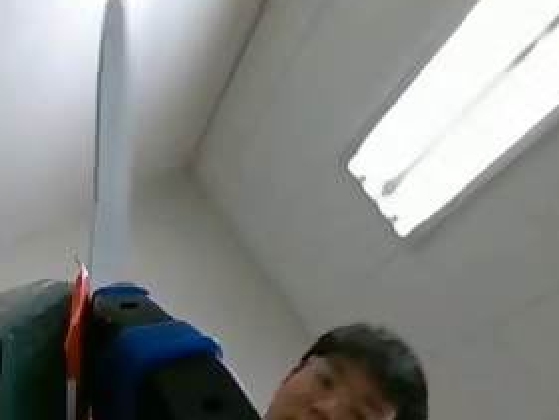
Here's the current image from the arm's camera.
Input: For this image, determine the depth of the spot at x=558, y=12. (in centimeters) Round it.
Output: 145 cm.
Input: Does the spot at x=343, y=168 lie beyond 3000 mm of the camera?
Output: No.
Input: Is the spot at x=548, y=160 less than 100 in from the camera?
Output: Yes.
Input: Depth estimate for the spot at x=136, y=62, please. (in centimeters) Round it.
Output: 186 cm.
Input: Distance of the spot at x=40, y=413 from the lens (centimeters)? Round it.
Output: 10 cm.
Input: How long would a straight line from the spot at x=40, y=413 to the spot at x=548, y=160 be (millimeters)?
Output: 1606 mm.
